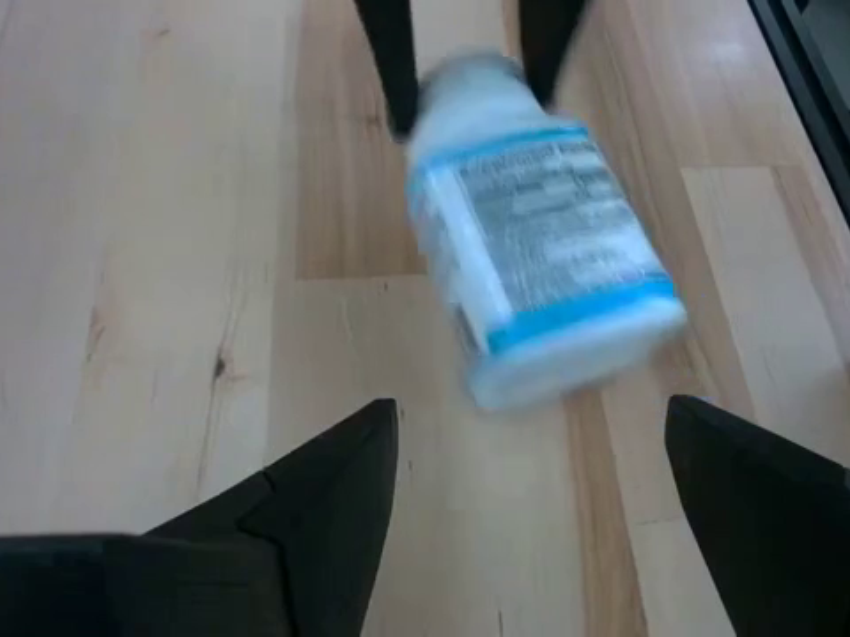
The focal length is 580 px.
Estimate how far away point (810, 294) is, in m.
0.18
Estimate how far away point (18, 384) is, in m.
0.14
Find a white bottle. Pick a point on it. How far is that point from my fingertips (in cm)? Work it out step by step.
Where the fingertips would meet: at (533, 424), depth ≈ 11.0 cm
White bottle: at (542, 262), depth ≈ 12.6 cm
Ahead = object depth − fingertip depth = 12.6 − 11.0 = 1.6 cm
Right of the fingertips ≈ 0.4 cm
Down from the fingertips ≈ -3.3 cm
Straight-line distance = √(ahead² + right² + down²) = √(1.6² + 0.4² + (-3.3)²) = 3.7 cm
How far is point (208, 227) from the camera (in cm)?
16.4
